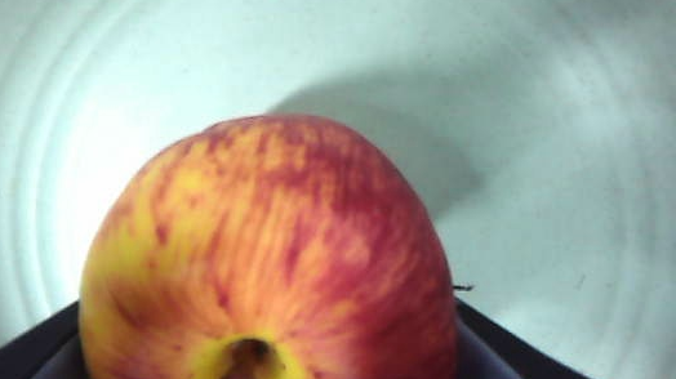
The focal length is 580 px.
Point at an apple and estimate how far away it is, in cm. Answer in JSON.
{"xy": [267, 301], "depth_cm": 8.3}
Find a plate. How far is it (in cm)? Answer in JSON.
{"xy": [483, 23], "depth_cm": 13.8}
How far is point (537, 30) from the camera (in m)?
0.14
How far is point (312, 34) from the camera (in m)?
0.14
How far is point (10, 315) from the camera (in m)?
0.16
